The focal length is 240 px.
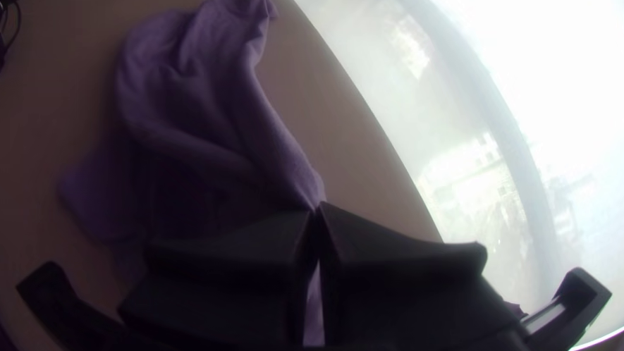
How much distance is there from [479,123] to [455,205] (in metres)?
0.196

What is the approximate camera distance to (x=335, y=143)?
0.357m

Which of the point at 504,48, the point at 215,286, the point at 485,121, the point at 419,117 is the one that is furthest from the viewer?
the point at 419,117

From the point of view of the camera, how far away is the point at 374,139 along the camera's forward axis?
1.323ft

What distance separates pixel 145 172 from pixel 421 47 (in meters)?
0.557

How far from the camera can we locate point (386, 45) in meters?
0.502

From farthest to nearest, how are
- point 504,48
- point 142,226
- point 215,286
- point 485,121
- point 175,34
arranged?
point 485,121
point 504,48
point 175,34
point 142,226
point 215,286

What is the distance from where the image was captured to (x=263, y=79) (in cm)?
33.3

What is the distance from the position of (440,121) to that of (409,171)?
0.454ft

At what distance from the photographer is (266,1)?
342mm

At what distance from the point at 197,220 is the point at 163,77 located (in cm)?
16.4

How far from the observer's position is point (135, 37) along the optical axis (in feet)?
0.709

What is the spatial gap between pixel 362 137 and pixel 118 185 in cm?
35.3

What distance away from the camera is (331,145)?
1.155ft

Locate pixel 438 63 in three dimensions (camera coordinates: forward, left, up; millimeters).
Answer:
(435, -277, 236)

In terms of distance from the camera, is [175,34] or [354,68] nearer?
[175,34]

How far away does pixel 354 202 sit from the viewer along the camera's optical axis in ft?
1.102

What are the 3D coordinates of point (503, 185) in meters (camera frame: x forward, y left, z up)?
(0.413, -0.418, -0.038)

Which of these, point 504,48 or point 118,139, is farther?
point 504,48

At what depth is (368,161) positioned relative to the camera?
0.378 metres

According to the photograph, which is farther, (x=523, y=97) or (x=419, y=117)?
(x=419, y=117)

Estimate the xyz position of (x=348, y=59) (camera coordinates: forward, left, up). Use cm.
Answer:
(52.7, -8.8, 27.5)

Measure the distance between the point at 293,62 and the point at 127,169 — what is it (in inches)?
12.09
